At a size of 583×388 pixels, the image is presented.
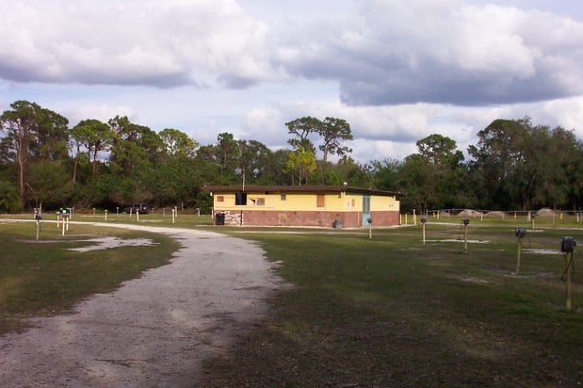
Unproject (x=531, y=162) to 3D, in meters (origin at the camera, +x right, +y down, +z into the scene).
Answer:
(32.23, -4.20, 77.48)

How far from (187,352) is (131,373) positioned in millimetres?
1015

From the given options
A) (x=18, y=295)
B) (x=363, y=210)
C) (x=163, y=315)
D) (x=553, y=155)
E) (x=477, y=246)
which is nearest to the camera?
(x=163, y=315)

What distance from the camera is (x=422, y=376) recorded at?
18.8ft

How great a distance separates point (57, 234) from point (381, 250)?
1809 centimetres

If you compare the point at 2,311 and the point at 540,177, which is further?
the point at 540,177

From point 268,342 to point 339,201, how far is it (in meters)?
37.5

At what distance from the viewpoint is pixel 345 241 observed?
28.2 m

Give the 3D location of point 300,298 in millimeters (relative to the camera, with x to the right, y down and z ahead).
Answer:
(178, 1983, 10775)

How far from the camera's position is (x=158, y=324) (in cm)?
817

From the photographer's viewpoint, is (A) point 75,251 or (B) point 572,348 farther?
(A) point 75,251

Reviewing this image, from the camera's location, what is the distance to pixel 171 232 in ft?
114

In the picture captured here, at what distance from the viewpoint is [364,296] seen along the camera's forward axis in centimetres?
1106

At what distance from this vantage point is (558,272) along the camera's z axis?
15207mm

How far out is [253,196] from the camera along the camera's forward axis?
46.9 metres

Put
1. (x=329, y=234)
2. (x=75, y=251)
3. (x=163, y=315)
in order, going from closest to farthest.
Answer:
(x=163, y=315) < (x=75, y=251) < (x=329, y=234)

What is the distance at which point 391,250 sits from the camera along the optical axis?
22566 mm

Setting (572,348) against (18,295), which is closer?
(572,348)

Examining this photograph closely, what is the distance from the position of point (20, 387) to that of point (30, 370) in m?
0.59

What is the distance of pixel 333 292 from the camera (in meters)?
11.5

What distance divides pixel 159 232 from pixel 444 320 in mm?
27588

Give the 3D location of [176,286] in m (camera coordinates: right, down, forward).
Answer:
(-2.47, 1.99, 12.08)

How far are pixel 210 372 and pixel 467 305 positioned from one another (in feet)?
18.8
